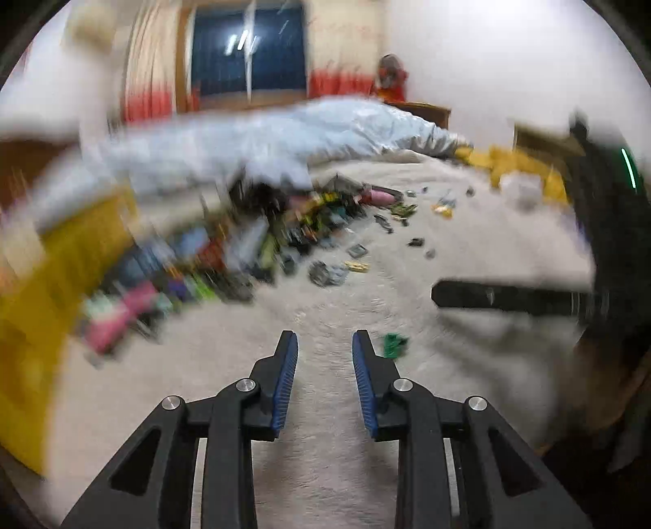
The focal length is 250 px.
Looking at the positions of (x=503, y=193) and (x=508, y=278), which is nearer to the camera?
(x=508, y=278)

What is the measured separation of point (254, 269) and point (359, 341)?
13.0 cm

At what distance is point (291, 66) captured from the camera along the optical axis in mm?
2117

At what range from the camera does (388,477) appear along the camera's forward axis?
87 mm

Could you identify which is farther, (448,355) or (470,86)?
(470,86)

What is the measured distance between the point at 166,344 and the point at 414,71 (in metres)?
2.871

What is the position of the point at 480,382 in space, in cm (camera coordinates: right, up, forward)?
(9.7, -6.8, 12.4)

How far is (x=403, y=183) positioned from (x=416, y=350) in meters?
0.412

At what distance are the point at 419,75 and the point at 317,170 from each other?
2303 mm

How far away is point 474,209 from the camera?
34.8 cm

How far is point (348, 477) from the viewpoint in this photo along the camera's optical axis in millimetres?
88

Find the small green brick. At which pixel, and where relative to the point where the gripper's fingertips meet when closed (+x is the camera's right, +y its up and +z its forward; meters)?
(394, 345), offset (0.044, -0.011, 0.020)

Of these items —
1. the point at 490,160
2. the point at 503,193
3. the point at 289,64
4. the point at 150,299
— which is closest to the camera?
the point at 150,299

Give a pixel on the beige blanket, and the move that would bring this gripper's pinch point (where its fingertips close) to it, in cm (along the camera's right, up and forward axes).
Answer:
(468, 245), offset (16.4, 6.8, 12.3)

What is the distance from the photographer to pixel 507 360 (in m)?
0.133

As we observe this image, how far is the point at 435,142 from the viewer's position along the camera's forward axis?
2.454 ft

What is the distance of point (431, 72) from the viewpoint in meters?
1.620

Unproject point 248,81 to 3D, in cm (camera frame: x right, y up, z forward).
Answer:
(-84.9, 211.6, 206.2)

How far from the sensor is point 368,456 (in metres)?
0.097
